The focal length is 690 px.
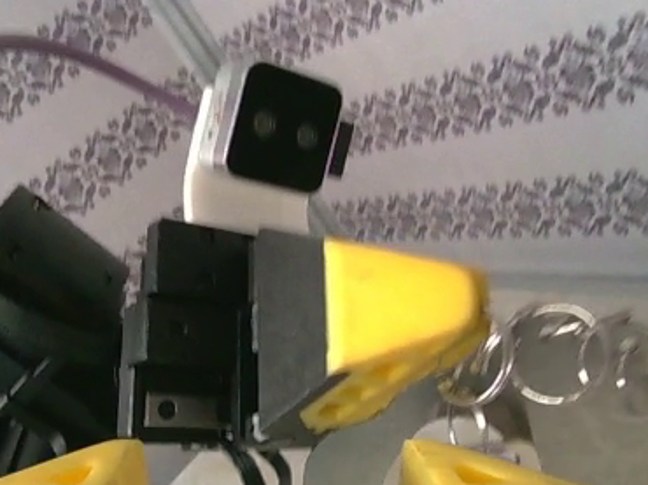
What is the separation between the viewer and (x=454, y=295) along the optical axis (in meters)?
0.169

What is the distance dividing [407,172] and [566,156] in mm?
207

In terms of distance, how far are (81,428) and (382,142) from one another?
1.901 ft

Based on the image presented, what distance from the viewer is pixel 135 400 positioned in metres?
0.200

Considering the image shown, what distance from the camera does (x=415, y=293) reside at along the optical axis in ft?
0.560

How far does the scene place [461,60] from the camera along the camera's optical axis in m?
0.643

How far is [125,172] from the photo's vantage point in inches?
32.71

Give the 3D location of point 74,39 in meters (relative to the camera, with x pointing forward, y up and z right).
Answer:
(0.794, 0.243, -0.299)

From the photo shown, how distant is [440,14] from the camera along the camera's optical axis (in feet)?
2.043

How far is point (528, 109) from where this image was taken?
2.079 ft

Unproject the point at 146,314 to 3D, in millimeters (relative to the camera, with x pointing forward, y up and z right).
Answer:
(202, -21, -53)

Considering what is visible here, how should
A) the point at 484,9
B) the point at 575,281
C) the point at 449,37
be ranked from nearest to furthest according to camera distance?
1. the point at 484,9
2. the point at 449,37
3. the point at 575,281

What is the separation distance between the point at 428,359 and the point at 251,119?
101mm

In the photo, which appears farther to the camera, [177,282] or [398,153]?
[398,153]

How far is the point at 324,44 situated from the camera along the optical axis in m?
0.747

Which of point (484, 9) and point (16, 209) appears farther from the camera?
point (484, 9)

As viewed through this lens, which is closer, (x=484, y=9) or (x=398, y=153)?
(x=484, y=9)

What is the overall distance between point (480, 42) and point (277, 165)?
43.5 cm

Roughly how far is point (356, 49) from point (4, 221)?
52.5 centimetres

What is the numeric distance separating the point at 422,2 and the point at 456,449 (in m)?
0.595

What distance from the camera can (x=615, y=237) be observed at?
66.7 cm

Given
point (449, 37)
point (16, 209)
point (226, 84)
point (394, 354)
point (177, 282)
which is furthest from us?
point (449, 37)

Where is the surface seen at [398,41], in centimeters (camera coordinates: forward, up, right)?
(67.7, 19.8, 7.2)
